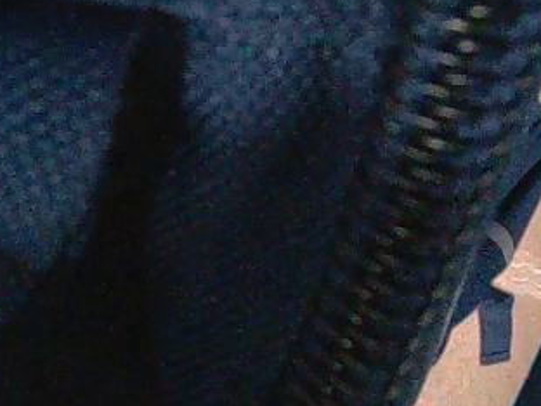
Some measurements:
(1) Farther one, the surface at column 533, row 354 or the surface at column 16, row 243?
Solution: surface at column 533, row 354
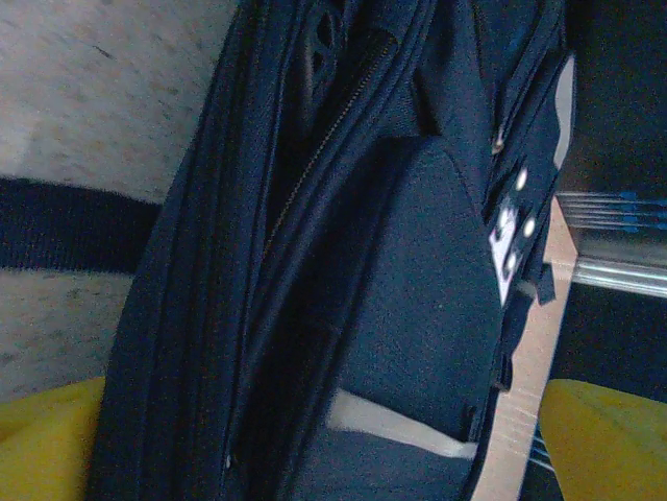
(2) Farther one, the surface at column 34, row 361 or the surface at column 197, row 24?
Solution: surface at column 197, row 24
